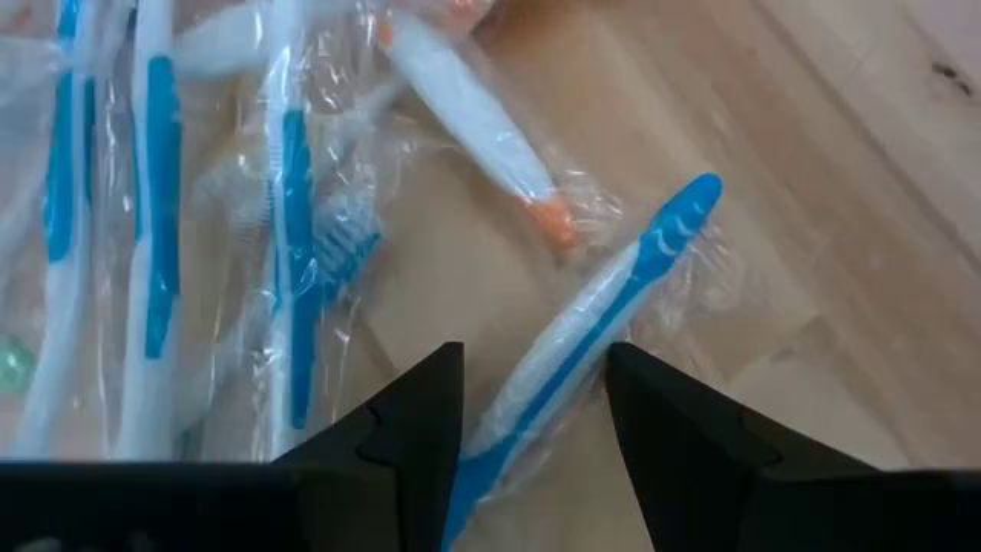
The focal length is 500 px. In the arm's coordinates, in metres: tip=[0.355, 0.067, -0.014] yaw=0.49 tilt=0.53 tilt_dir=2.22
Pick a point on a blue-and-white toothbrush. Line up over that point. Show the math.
Blue-and-white toothbrush: pixel (606, 328)
Going straight down, the gripper lands at: (538, 362)
Offset right in the picture ≈ 0.015 m
Offset up in the picture ≈ 0.008 m
Picture right, in the arm's axes = (cos(yaw), sin(yaw)) = (cos(0.49), sin(0.49)) = (0.882, 0.471)
Picture up, in the arm's axes = (-sin(yaw), cos(yaw)) = (-0.471, 0.882)
Move = offset right × picture right + offset up × picture up = 0.015 × (0.882, 0.471) + 0.008 × (-0.471, 0.882) = (0.009, 0.014) m
Goal = tip + move = (0.355, 0.067) + (0.009, 0.014) = (0.364, 0.081) m
Distance to move = √(0.009² + 0.014²) = 0.017 m
Already lined up (within 0.02 m)? 0.017 < 0.02, so yes
